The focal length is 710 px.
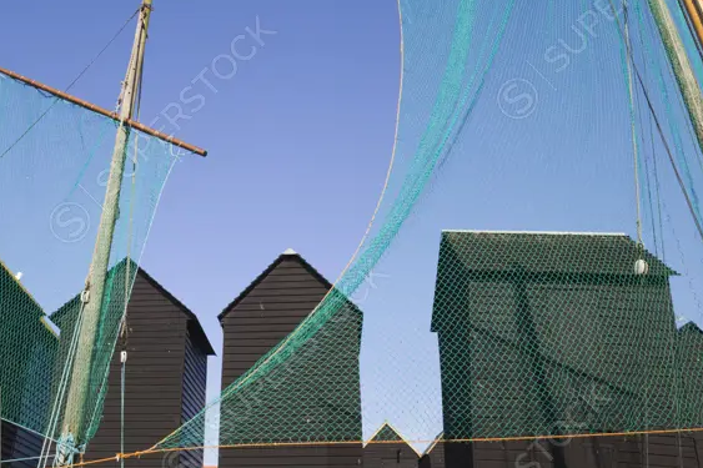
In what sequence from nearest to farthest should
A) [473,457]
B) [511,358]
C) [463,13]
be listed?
[463,13]
[511,358]
[473,457]

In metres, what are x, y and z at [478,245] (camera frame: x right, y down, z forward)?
(2.06, 0.15, 12.21)

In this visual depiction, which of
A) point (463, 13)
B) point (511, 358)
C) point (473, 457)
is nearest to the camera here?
point (463, 13)

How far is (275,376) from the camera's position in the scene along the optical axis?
7426 mm

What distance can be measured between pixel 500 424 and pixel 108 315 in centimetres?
626

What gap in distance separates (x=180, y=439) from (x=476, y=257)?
6.38 m

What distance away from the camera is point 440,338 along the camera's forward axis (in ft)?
38.4

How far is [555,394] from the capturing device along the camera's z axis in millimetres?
9068

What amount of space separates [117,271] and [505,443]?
815cm

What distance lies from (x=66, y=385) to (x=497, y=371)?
6.14 metres

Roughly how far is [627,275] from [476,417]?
2.94 meters

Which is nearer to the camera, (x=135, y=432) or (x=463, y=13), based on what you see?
(x=463, y=13)

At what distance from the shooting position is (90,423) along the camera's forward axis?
33.8ft

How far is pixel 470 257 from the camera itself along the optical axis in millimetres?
12006

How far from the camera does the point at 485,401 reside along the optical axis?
9076 millimetres

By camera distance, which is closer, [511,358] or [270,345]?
[511,358]

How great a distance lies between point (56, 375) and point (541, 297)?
7.54 metres

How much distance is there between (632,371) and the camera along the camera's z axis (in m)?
9.25

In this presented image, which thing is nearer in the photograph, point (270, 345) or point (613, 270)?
point (613, 270)

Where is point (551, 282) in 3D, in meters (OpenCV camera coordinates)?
(2.94, 0.69, 11.21)

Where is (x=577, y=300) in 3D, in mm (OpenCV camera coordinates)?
(3151, 895, 10677)

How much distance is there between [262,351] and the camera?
17.3 m

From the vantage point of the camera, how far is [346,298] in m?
7.18
